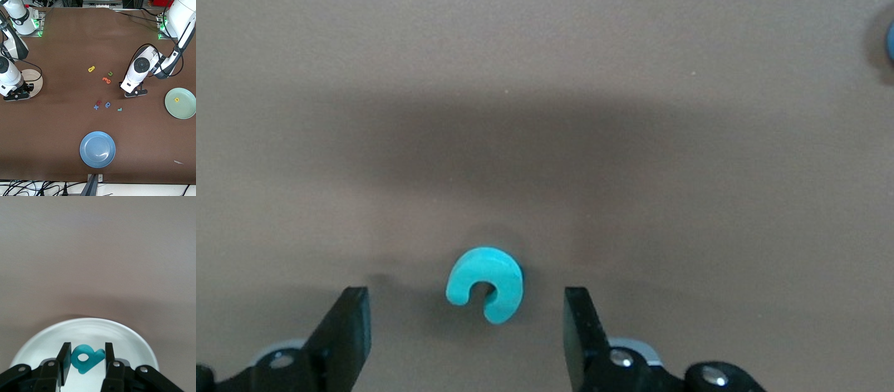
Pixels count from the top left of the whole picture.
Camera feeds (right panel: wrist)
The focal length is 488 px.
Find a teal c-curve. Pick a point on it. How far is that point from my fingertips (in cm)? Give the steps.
Where the fingertips would meet: at (465, 308), depth ~ 16.4 cm
Teal c-curve: at (489, 259), depth ~ 15.9 cm
Ahead = object depth - fingertip depth = 15.9 - 16.4 = -0.5 cm
Right of the fingertips ~ 0.8 cm
Down from the fingertips ~ -1.8 cm
Straight-line distance = sqrt(ahead**2 + right**2 + down**2) = sqrt((-0.5)**2 + 0.8**2 + (-1.8)**2) = 2.0 cm
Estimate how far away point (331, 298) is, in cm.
16.8
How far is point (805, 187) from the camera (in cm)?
15.9
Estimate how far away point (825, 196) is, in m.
0.160
